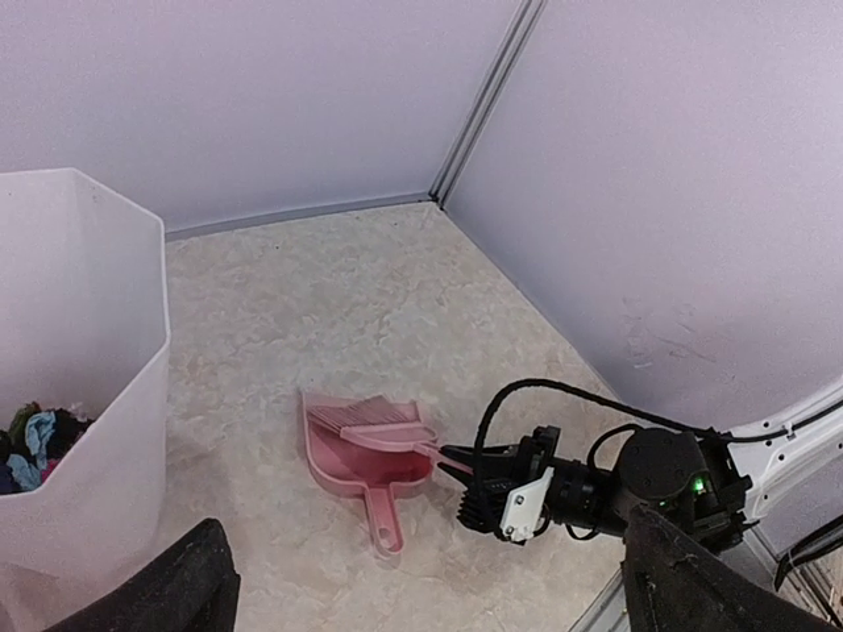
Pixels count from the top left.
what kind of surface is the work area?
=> It's a beige, mottled surface with pale grey panels around it.
After going 83 centimeters forward, am I still short of the pink brush @ column 374, row 421? Write 1 for yes and 0 for no.
=> 0
How distant is the point @ column 33, row 441 from the gripper fingertips? (Unit: centimetres) A rough figure will do.
=> 38
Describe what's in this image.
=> A black robot gripper on a white arm is at the handle of a pink brush resting in a matching dustpan, with a white bin holding crumpled fabric on the left.
In which lateral direction, left or right, does the pink brush @ column 374, row 421 sit relative to the gripper?
=> left
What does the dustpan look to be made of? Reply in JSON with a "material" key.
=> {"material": "plastic"}
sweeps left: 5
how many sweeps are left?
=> There are 5 sweeps left.
